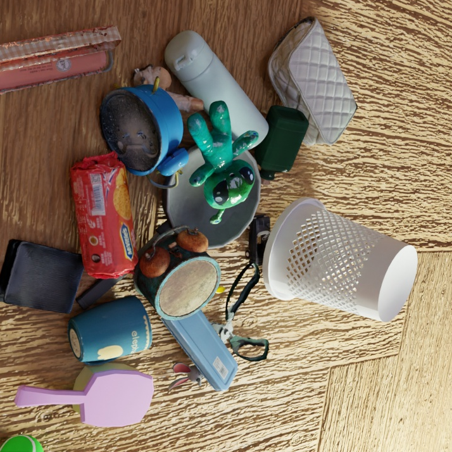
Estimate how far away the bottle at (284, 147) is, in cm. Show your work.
Opposite edges: (293, 108), (265, 179)
Actual span: about 12.8 cm
Span in pixels = sqrt((293 - 265)^2 + (179 - 108)^2) = 76 px
Focal length: about 580 px
Distance from the camera = focal length * actual span / span in pixels = 580 * 12.8 / 76 = 97.7 cm
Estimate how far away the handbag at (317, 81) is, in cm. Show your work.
Opposite edges: (286, 32), (336, 141)
Actual span: about 20.6 cm
Span in pixels = sqrt((336 - 286)^2 + (141 - 32)^2) = 120 px
Distance from the camera = focal length * actual span / span in pixels = 580 * 20.6 / 120 = 99.6 cm
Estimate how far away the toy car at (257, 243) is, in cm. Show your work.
Opposite edges: (261, 213), (256, 266)
Actual span: about 9.2 cm
Span in pixels = sqrt((261 - 256)^2 + (266 - 213)^2) = 53 px
Distance from the camera = focal length * actual span / span in pixels = 580 * 9.2 / 53 = 100.7 cm
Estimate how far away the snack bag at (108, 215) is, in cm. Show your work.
Opposite edges: (95, 156), (112, 278)
Actual span: about 17.0 cm
Span in pixels = sqrt((112 - 95)^2 + (278 - 156)^2) = 123 px
Distance from the camera = focal length * actual span / span in pixels = 580 * 17.0 / 123 = 80.2 cm
